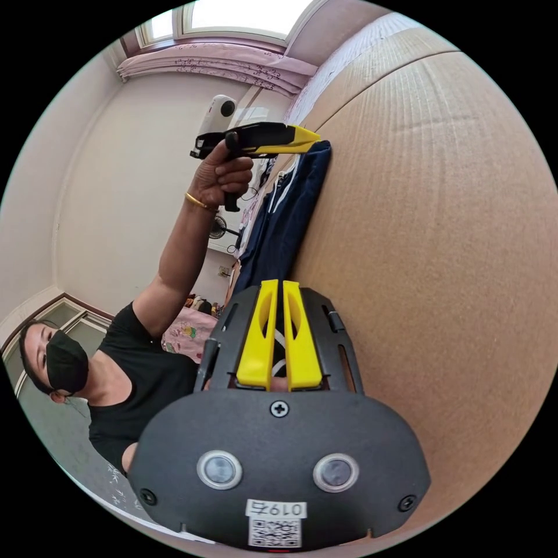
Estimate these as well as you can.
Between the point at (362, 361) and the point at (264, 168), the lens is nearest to the point at (362, 361).
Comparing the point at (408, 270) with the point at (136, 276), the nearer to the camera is the point at (408, 270).
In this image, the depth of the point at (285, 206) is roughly 324mm.
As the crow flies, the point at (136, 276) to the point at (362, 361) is 2775mm.
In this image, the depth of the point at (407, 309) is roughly 91mm.
